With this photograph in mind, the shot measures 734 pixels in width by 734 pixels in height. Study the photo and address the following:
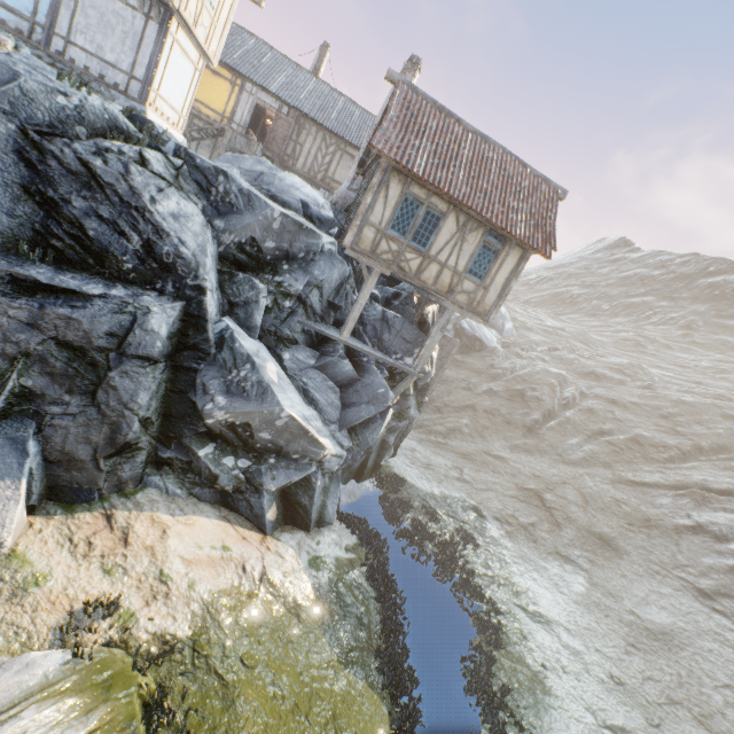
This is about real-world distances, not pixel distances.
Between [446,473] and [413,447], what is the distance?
3129mm

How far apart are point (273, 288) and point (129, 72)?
8.41 metres

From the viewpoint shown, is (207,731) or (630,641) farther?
(630,641)

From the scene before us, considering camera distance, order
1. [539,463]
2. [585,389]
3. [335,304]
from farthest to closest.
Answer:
[585,389] > [539,463] > [335,304]

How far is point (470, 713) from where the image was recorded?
9.99 metres

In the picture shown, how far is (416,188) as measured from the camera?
12.3 metres

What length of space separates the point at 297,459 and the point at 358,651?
17.9 feet

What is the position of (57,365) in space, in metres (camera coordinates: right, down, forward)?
(-6.03, -0.03, 7.16)

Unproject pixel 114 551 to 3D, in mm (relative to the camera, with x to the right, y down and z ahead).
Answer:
(-5211, 3793, 7562)

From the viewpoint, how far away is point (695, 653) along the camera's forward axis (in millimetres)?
14664

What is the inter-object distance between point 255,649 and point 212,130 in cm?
2294

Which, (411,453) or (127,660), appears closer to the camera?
(127,660)

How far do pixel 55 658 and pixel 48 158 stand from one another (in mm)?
8844

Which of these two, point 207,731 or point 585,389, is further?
point 585,389

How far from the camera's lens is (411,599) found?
1303cm

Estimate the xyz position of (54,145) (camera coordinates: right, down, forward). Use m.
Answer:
(-6.12, -4.34, 7.18)

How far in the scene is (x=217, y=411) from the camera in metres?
9.77

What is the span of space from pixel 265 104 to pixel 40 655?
24743mm

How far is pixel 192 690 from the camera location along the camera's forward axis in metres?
6.54

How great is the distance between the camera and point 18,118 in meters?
6.89

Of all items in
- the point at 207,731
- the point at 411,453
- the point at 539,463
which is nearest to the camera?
the point at 207,731

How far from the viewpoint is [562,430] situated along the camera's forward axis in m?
30.5

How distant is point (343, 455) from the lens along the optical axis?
13398 millimetres
